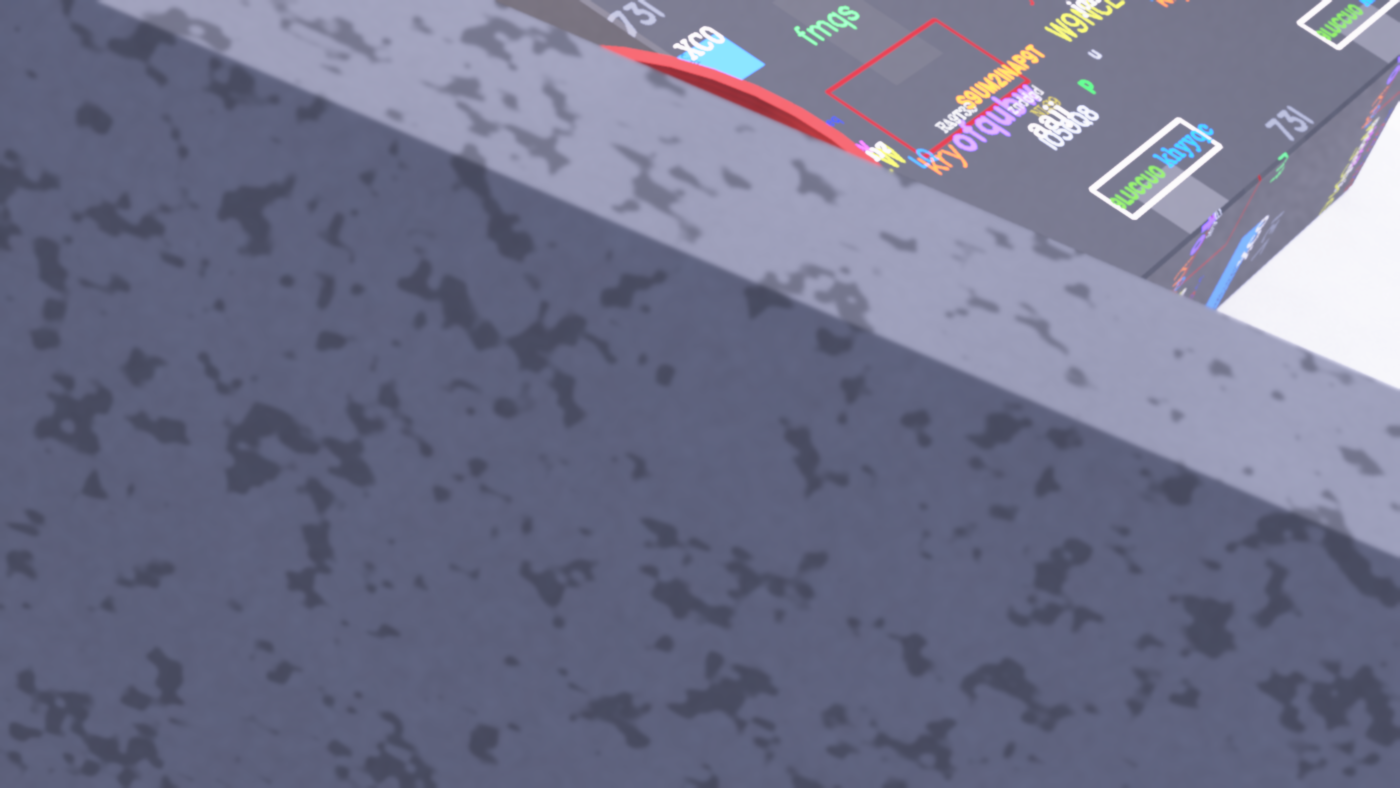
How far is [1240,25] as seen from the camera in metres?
0.797

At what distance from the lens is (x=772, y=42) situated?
28.80 inches

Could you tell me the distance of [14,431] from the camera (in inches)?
11.28

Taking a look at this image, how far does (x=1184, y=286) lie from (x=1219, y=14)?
7.4 centimetres

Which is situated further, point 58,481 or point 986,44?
point 986,44

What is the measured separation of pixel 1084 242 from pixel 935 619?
0.444 metres

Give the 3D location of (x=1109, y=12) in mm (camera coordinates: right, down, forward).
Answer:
(83, -78, 783)

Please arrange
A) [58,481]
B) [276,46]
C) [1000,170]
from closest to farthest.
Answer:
1. [276,46]
2. [58,481]
3. [1000,170]

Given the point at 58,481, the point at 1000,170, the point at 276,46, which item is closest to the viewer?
the point at 276,46

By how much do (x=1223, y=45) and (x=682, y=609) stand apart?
525 mm

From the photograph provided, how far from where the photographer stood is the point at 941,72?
74.4cm

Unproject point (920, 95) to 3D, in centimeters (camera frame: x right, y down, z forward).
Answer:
(4.2, -5.7, 73.5)

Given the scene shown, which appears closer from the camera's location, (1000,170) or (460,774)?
(460,774)

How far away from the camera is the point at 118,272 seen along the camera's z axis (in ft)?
0.906

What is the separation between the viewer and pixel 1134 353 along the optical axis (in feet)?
0.897

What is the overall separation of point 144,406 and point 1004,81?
1.579ft

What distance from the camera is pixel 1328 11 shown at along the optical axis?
81.5 cm

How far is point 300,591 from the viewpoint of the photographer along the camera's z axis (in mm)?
289

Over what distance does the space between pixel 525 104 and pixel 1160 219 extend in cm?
47.0

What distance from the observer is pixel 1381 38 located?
81.3cm

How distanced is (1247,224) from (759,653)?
503 millimetres

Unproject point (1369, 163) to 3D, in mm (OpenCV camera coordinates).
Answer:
(151, -52, 869)

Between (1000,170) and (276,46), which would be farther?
(1000,170)
